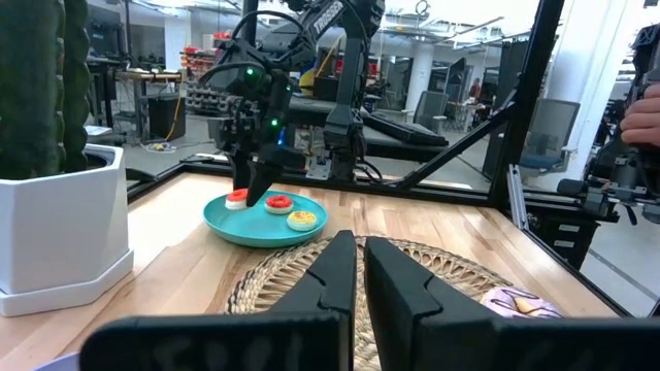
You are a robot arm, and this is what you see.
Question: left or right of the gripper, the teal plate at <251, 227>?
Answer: left

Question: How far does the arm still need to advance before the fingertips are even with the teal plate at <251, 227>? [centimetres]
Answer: 29.4 cm

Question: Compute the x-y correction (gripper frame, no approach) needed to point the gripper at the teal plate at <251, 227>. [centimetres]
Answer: left 11.8 cm and down 14.1 cm

